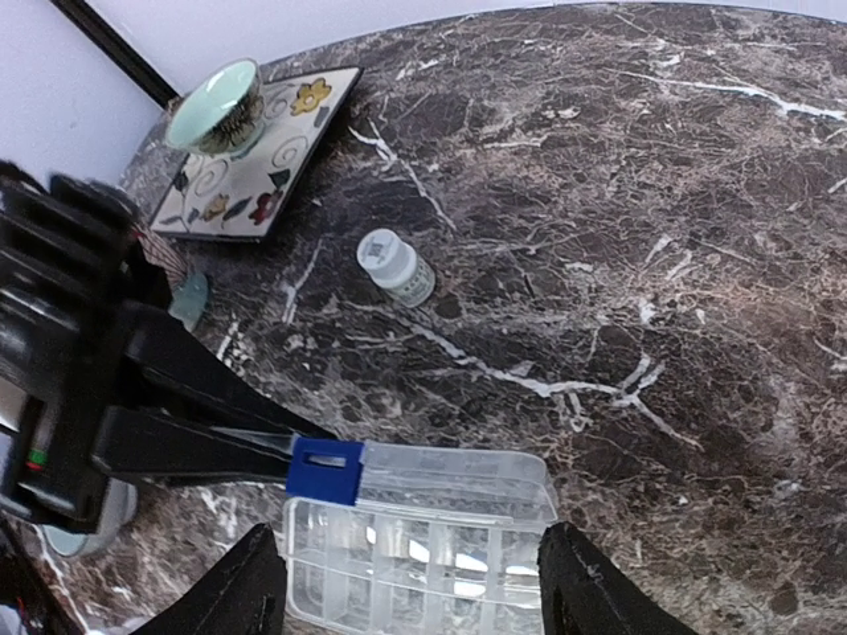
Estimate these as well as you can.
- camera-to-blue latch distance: 129 millimetres
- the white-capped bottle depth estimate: 238 millimetres
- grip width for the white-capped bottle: 28 millimetres
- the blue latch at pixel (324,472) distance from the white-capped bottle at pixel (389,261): 134 millimetres
